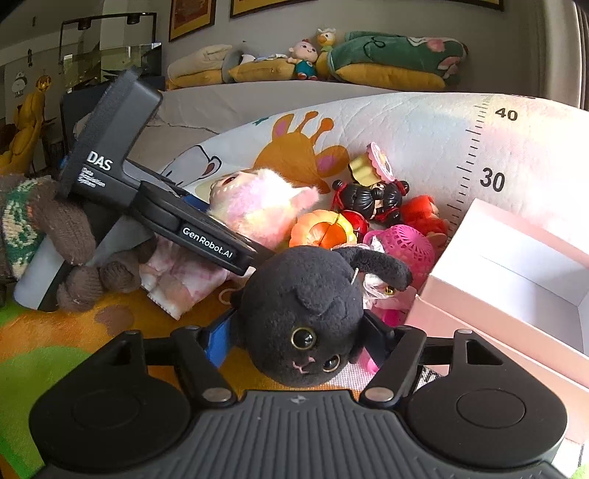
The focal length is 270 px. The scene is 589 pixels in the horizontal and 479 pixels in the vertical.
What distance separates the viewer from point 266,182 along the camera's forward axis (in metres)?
0.239

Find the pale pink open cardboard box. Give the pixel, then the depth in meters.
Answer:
[515,280], 0.179 meters

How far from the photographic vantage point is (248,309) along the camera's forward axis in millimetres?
117

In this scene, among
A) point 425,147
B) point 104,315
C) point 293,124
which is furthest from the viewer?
point 293,124

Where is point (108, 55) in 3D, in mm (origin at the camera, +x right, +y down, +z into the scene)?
(-1719, -1773, 1554)

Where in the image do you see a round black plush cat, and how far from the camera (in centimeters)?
(305, 313), 11.1 centimeters

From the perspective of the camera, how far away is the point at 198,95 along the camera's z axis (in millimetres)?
1438

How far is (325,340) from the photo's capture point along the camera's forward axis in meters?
0.110

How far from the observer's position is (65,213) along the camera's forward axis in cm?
12.1

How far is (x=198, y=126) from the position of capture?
4.885ft

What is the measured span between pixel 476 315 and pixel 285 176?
1.294 ft

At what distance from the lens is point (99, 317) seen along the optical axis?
0.184 meters

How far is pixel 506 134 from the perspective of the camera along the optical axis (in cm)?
24.2

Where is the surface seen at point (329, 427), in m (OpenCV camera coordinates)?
(0.006, 0.036, 0.047)

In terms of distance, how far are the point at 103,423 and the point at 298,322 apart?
0.273 ft

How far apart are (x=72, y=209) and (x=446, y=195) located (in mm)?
374

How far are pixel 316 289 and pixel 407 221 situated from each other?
22.9 cm

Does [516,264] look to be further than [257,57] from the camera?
No

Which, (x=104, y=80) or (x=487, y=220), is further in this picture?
(x=104, y=80)
